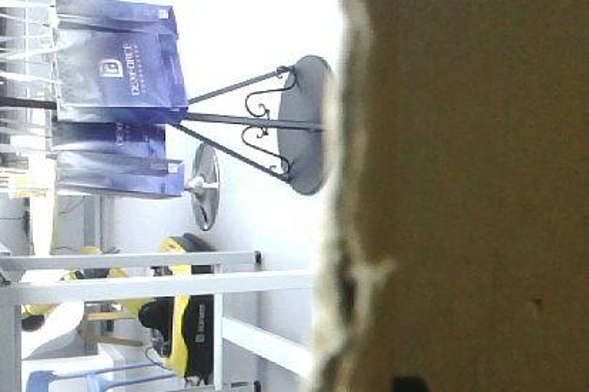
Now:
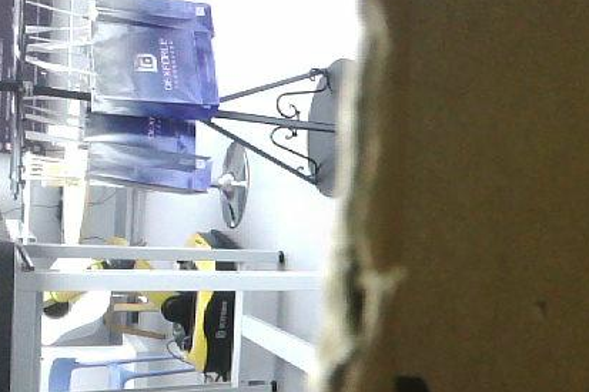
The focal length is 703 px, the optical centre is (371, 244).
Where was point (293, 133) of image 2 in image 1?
[263, 132]
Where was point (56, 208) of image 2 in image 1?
[21, 220]
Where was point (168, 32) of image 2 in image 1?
[133, 36]
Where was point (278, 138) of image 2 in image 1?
[249, 138]
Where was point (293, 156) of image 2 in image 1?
[264, 155]
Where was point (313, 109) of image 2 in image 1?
[282, 107]
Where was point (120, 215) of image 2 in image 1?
[89, 224]
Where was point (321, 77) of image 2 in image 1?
[289, 75]
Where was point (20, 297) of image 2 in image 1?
out of view
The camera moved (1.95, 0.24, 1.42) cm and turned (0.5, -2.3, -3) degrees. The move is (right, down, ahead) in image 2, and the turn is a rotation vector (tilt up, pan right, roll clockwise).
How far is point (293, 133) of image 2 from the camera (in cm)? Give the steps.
Match in image 1: (263, 132)
Lens distortion: small
With the camera's turn undone = (263, 132) rotated by (-0.5, 2.3, 3) degrees = (298, 134)
Shift in x = 298 − 293 = 5 px, too small to triangulate
Estimated depth ≈ 362.0 cm
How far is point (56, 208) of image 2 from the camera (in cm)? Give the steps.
Match in image 1: (21, 220)
Lens distortion: small
With the camera's turn undone = (21, 220) rotated by (-0.5, 2.3, 3) degrees = (57, 209)
Shift in x = 57 − 56 = 1 px, too small to triangulate
Estimated depth ≈ 589.4 cm
